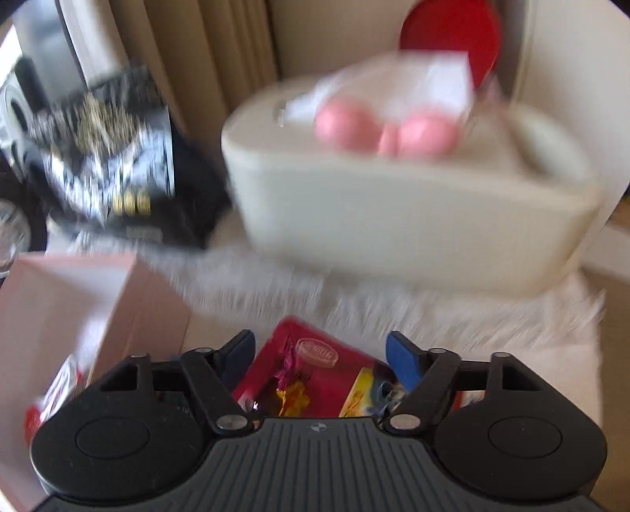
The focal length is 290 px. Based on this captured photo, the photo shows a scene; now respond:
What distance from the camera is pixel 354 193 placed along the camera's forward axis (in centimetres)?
13.5

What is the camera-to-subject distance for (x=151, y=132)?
0.164 metres

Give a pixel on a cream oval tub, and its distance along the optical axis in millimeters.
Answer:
(414, 219), 138 millimeters

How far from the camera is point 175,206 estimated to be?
0.204 metres

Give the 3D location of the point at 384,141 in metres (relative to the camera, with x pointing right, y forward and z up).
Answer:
(0.029, 0.119, 0.055)

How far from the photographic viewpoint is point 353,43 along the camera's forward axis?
1.350ft

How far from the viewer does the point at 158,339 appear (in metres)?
0.151

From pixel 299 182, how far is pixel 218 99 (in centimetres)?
31.4

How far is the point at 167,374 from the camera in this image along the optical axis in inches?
3.07

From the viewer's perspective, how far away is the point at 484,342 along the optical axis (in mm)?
166

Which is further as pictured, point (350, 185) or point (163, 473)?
point (350, 185)

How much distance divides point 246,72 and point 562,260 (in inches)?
18.74

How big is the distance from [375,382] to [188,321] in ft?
0.423

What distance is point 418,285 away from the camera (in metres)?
0.182

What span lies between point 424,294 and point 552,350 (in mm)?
108

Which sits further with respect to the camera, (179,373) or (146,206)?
(146,206)

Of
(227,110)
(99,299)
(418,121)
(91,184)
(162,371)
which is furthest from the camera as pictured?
(227,110)

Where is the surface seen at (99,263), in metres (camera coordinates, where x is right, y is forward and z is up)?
(-0.142, 0.150, 0.002)
